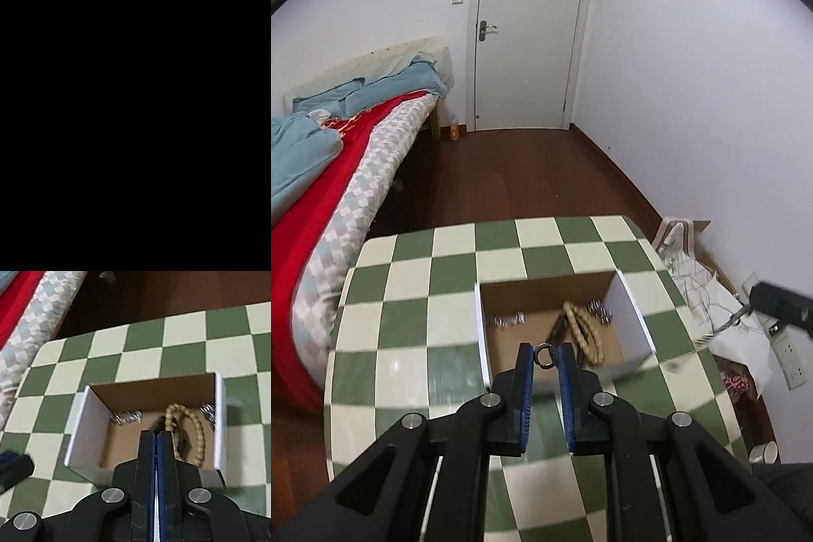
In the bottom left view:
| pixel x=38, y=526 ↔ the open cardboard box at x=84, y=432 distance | 0.30 metres. |
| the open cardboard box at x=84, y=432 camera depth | 0.37 metres. |
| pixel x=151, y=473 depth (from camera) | 0.10 metres. |
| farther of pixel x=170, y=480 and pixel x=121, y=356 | Pixel x=121, y=356. |
